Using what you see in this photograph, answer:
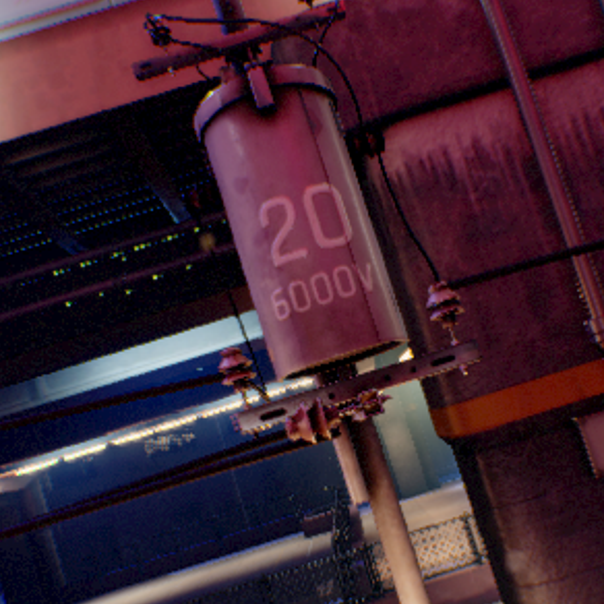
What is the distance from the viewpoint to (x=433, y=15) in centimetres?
685

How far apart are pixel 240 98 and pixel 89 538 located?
5407 centimetres

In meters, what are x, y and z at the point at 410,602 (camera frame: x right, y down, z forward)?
(0.75, 2.07, 4.29)

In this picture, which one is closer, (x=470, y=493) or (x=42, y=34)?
(x=470, y=493)

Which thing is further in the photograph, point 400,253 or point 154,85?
point 154,85

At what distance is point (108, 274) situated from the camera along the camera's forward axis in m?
11.1

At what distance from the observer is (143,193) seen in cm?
1046

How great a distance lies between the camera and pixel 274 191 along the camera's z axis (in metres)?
3.66

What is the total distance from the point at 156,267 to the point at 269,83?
286 inches

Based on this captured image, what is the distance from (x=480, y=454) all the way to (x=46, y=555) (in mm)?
36366

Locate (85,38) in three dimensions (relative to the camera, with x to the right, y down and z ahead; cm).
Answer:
(-239, -288, 797)

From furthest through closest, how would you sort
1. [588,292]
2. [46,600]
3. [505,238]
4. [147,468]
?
[147,468] → [46,600] → [505,238] → [588,292]

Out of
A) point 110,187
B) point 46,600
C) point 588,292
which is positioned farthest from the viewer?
point 46,600

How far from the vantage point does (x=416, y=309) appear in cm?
658

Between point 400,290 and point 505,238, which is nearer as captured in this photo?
point 505,238

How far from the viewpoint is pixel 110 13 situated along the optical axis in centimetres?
800

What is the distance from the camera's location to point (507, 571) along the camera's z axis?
242 inches

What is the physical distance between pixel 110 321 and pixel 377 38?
630 cm

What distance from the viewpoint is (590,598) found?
5.85m

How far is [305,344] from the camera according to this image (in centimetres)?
352

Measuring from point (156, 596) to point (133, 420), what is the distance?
354 inches

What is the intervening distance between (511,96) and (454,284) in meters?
4.41

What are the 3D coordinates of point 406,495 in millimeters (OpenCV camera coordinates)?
(5825, 10801, 35271)
